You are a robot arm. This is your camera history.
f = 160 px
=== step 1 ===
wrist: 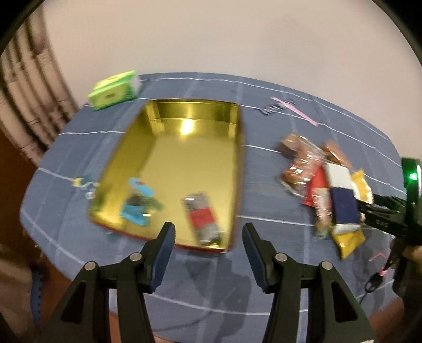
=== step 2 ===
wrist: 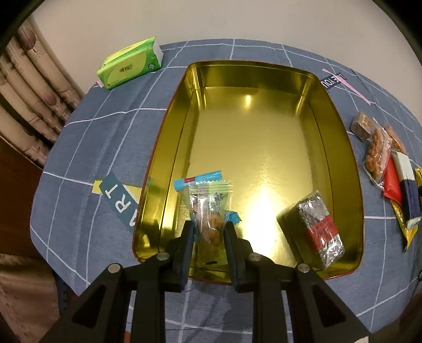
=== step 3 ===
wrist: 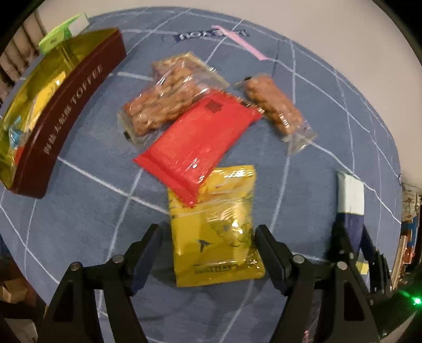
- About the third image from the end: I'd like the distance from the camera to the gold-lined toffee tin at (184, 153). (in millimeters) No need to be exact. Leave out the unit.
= 257
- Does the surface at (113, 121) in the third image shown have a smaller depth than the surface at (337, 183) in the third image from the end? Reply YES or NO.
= YES
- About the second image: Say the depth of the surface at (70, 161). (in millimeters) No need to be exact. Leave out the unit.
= 207
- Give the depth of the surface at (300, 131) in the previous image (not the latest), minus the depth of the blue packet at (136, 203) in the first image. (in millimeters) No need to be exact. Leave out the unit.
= -28
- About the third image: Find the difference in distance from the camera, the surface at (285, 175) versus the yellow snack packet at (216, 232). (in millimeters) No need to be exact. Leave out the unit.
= 23
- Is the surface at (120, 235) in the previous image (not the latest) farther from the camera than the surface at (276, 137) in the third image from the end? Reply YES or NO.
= NO
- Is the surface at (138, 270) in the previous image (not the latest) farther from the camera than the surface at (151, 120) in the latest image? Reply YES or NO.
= NO
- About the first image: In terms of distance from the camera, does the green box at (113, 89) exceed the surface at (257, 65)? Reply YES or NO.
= NO
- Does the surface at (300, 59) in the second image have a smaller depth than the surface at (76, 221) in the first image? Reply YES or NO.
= NO
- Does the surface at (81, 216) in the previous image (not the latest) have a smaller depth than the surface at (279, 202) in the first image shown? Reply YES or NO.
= YES
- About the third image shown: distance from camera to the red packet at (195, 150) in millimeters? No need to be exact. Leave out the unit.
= 99
